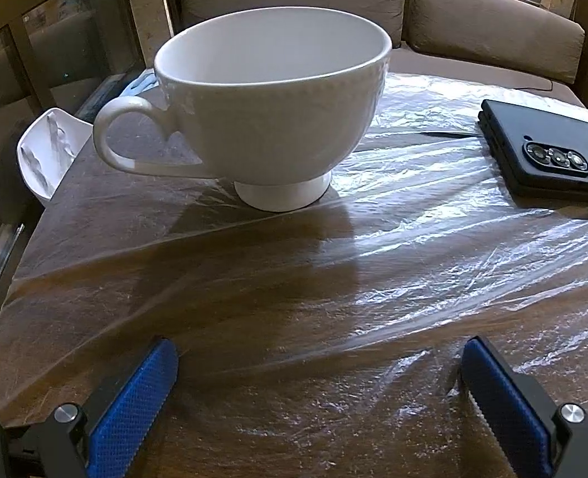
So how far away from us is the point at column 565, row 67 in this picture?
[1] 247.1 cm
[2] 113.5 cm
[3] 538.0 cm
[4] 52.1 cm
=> [2]
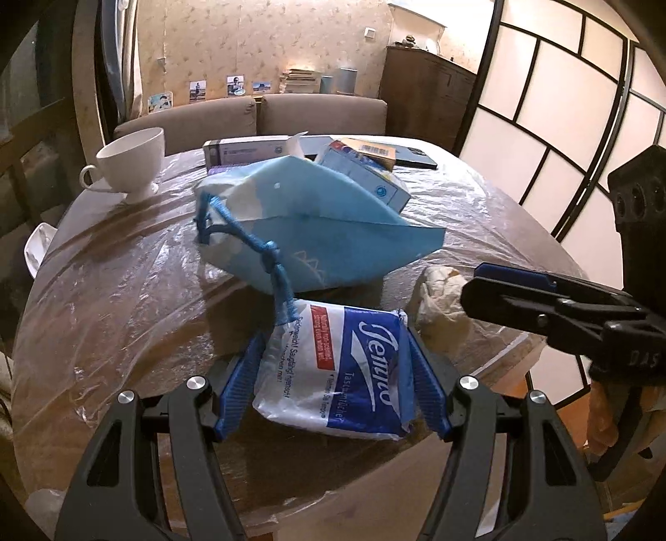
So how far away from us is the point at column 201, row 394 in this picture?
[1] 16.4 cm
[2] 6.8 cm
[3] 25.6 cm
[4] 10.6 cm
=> [2]
